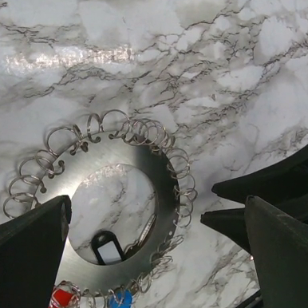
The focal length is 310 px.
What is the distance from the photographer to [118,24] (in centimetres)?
24.5

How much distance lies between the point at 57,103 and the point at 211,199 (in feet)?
0.633

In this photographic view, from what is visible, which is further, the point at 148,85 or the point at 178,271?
the point at 178,271

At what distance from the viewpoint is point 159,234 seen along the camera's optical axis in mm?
294

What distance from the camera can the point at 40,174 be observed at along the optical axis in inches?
8.95

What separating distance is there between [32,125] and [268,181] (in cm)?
19.6

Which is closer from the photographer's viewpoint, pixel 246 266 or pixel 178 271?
pixel 178 271

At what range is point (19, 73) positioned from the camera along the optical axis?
0.690ft

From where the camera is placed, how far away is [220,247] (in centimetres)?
36.0

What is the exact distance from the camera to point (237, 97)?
13.29 inches

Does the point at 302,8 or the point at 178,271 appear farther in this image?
the point at 302,8

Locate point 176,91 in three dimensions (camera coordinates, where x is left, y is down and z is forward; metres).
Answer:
(-0.020, -0.057, 0.288)

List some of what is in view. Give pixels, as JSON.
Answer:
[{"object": "keyring", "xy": [161, 183]}]

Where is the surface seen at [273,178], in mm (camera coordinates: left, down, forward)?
(-104, 22, 267)

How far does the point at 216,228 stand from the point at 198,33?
0.596 ft

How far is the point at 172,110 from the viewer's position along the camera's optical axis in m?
0.288

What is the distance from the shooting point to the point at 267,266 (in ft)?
0.376

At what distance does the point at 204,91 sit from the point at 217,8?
80mm
